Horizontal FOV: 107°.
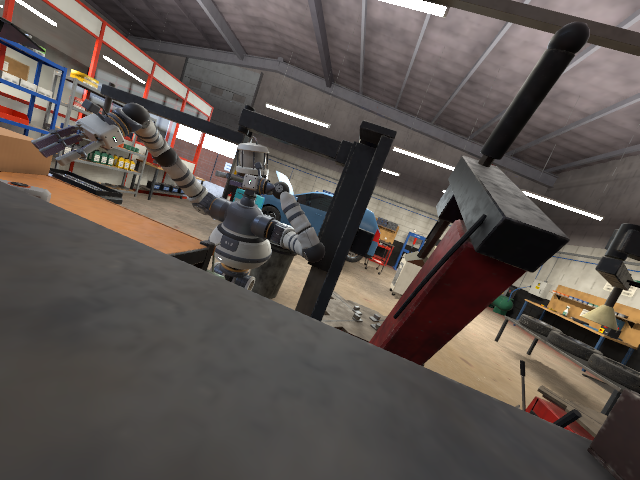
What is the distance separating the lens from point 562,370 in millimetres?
4501

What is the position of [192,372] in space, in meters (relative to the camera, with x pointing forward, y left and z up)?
(0.169, 0.091, -0.095)

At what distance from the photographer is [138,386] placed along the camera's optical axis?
146 mm

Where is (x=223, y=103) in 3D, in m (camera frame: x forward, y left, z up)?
(10.438, 4.261, 6.027)

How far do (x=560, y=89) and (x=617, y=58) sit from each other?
111.8 cm

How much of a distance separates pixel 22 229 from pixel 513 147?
11.346 metres

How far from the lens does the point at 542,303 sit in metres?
7.253

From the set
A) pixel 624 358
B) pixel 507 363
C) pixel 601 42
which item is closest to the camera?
pixel 601 42

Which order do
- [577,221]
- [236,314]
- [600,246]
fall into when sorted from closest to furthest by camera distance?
1. [236,314]
2. [600,246]
3. [577,221]

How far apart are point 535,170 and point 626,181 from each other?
8.807ft

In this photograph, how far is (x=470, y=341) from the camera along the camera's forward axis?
4.142 meters

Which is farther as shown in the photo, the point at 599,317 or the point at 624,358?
the point at 624,358

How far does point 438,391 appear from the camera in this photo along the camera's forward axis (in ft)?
0.854

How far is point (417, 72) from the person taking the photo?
7.054 meters

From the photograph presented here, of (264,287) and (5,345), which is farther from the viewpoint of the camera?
(264,287)

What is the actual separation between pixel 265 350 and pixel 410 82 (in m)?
9.493

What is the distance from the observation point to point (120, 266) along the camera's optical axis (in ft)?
0.877

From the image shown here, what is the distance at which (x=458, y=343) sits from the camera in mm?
3814

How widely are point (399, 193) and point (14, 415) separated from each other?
10.370 meters

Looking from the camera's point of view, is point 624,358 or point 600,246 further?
point 600,246

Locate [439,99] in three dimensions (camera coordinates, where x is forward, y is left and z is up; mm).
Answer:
(7771, -3928, 4619)

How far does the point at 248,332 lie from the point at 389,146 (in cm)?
86.1

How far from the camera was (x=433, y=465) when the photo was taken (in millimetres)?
168
